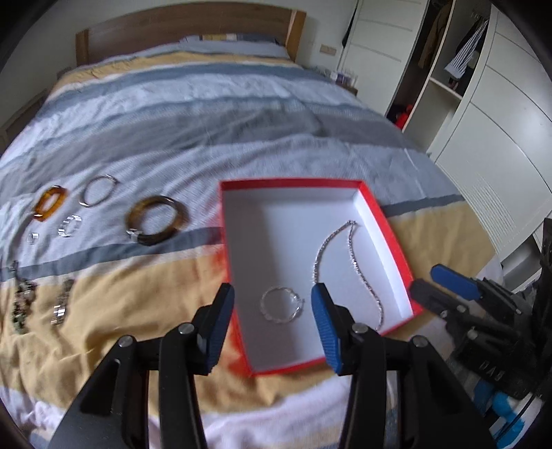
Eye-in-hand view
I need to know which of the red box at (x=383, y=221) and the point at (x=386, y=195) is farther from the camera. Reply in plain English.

Of the red box at (x=383, y=221) and the point at (x=386, y=195), the one sitting further away is the point at (x=386, y=195).

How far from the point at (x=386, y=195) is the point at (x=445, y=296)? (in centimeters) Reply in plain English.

Going straight from the point at (x=445, y=296) to the point at (x=386, y=195) covers 26.9 cm.

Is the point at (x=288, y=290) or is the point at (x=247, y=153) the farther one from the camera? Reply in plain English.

As for the point at (x=288, y=290) and the point at (x=247, y=153), the farther away is the point at (x=247, y=153).

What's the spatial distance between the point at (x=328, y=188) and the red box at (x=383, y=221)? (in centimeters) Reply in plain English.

The real-world distance between the point at (x=328, y=188) and the red box at (x=383, y=221) is approximately 8.9 cm.

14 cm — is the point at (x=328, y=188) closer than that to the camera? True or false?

false

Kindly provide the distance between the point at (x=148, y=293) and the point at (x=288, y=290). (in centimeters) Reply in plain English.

The actual distance between the point at (x=148, y=293) and the point at (x=288, y=290) is close to 14.6 cm.

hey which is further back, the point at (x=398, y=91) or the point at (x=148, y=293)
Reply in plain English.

Of the point at (x=398, y=91) and the point at (x=148, y=293), the one sitting further away is the point at (x=398, y=91).

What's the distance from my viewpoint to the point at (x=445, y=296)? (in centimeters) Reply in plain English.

Looking through the camera, the point at (x=445, y=296) is about 10.8 cm away.

